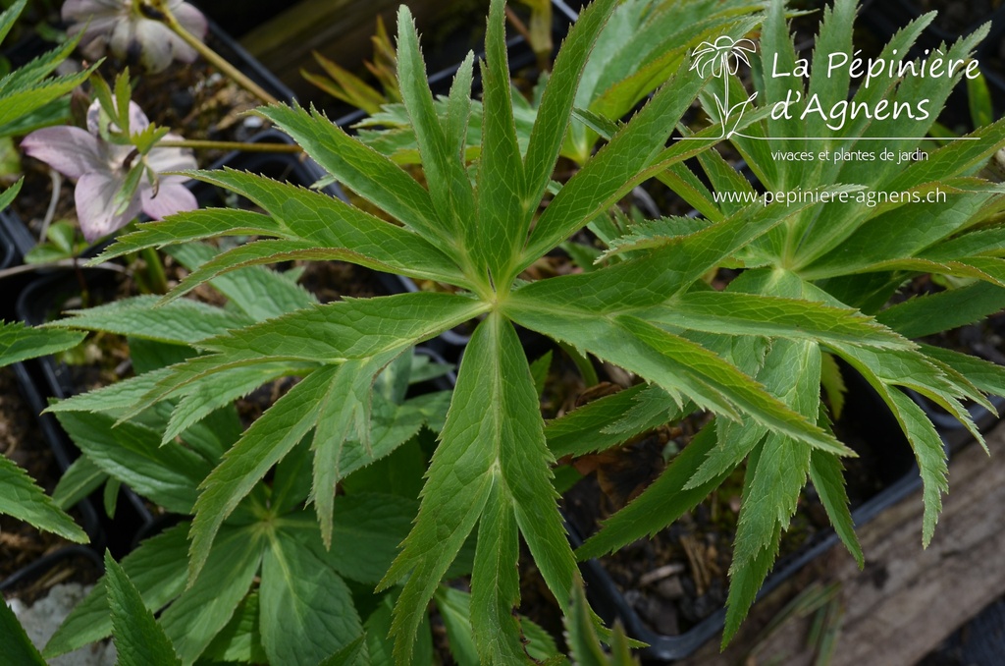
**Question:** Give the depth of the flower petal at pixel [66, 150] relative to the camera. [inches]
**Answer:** Approx. 17.0 inches.

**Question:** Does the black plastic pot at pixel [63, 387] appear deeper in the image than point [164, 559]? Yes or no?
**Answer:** Yes.

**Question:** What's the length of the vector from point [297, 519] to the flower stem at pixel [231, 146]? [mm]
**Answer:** Approx. 146 millimetres.

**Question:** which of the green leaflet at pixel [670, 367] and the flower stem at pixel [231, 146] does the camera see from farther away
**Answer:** The flower stem.

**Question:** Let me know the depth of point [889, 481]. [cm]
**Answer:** Approx. 48.3 centimetres.

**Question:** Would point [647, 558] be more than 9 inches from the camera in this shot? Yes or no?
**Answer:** Yes.

